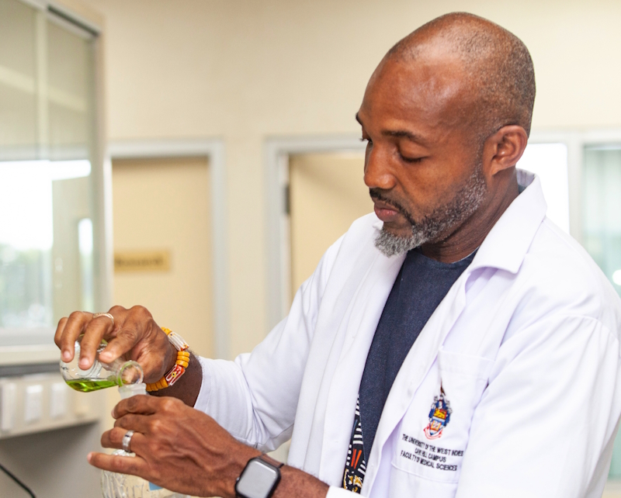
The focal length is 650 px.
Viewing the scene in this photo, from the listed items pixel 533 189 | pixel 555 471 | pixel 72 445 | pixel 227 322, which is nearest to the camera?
pixel 555 471

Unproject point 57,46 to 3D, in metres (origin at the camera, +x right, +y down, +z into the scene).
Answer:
(-0.83, -0.66, 2.12)

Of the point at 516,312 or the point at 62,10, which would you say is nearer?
the point at 516,312

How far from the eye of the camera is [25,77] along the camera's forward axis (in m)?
2.01

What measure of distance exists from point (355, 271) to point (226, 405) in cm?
39

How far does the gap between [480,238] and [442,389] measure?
0.34 metres

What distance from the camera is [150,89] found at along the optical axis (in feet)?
11.3

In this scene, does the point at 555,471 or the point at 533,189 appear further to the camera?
the point at 533,189

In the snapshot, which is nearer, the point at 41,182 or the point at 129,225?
the point at 41,182

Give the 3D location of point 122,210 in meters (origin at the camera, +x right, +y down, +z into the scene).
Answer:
(-1.02, -0.21, 3.51)

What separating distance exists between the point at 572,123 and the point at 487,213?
2358mm

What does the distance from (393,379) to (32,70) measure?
1.56 meters

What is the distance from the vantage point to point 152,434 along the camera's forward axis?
2.75 feet

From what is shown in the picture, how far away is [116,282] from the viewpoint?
349 centimetres

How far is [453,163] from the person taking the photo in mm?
1136

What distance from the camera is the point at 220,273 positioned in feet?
11.1

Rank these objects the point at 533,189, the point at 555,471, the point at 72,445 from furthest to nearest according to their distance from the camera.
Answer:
the point at 72,445 → the point at 533,189 → the point at 555,471

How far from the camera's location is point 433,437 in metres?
1.00

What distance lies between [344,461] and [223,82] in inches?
104

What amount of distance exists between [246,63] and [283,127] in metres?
0.39

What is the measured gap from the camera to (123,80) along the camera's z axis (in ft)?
11.3

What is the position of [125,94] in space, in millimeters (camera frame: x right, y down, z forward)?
(-981, -821, 3445)

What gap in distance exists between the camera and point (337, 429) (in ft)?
3.79
